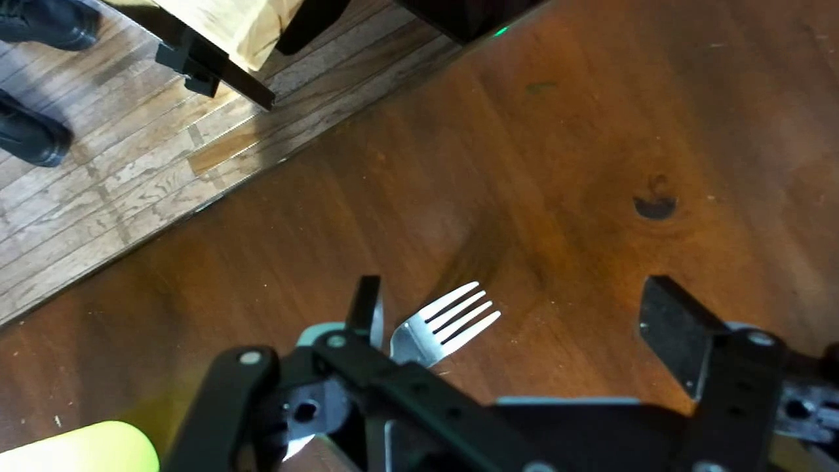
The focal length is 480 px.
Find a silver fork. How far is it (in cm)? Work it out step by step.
Position in the image: (423, 343)
Edges: (426, 306), (455, 350)
Apparent size = √((455 - 426)² + (350 - 306)²) = 53 px
Physical size ≈ 2.7 cm
Depth = focal length × physical size / apparent size = 480 × 2.7 / 53 = 24.5 cm
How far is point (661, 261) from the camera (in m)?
0.234
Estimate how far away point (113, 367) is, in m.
0.290
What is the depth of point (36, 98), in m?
1.141
